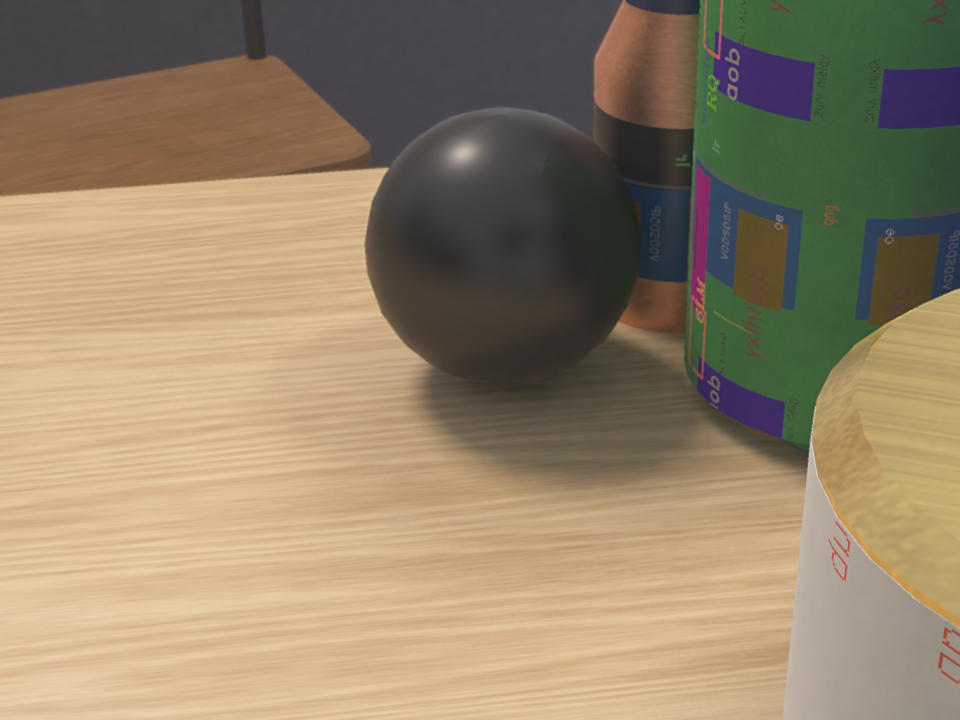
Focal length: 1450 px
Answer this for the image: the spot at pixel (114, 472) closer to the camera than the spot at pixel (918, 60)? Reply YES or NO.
NO
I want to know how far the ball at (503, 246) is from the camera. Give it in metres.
Roughly 0.32 m from the viewpoint.
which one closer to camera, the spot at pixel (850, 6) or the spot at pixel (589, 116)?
The closer one is the spot at pixel (850, 6).
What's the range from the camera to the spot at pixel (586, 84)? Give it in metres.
Approximately 3.22 m.
